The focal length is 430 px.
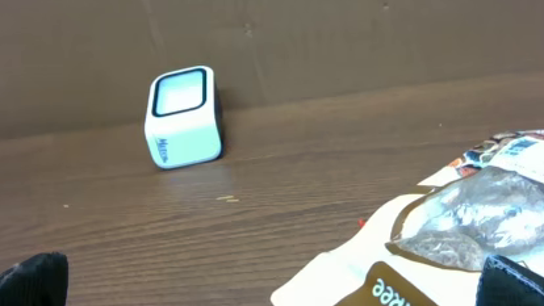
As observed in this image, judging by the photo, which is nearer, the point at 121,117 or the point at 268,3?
the point at 268,3

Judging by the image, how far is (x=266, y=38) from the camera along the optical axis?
24.09 inches

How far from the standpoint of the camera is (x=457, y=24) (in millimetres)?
556

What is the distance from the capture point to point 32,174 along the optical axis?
0.63m

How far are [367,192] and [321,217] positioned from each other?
0.05m

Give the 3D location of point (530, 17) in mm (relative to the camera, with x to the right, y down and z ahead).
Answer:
(334, -175, 538)

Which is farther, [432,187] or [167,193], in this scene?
[167,193]

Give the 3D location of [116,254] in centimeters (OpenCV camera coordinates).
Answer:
(-15.2, 9.8, 42.1)

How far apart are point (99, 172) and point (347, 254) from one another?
421 millimetres

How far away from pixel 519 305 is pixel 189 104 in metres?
0.49

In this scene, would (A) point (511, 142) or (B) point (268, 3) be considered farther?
(B) point (268, 3)

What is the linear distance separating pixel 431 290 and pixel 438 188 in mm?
93

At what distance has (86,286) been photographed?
38.9cm

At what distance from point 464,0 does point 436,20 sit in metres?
0.04

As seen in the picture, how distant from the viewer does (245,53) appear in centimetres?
62.9

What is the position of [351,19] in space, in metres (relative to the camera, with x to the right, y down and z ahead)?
(0.110, -0.185, 0.576)

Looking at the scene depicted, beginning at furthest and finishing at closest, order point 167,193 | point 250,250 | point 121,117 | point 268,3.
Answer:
point 121,117 > point 268,3 > point 167,193 > point 250,250

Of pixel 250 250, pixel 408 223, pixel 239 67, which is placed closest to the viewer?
pixel 408 223

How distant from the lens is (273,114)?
0.62 meters

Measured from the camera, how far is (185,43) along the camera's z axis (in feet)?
2.09

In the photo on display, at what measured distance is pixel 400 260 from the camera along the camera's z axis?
24.8cm

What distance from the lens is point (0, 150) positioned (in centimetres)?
74.0
